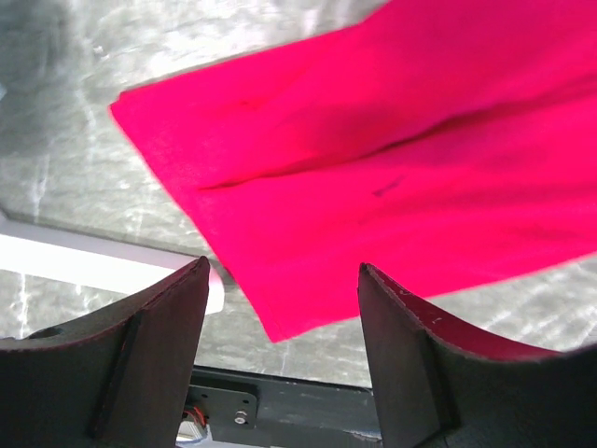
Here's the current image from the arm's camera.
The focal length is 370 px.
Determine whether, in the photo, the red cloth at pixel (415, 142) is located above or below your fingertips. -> The red cloth at pixel (415, 142) appears above the fingertips in the photo.
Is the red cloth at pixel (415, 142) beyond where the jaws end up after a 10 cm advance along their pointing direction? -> Nope.
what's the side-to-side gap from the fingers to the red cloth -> Close to 6.9 cm to the right.
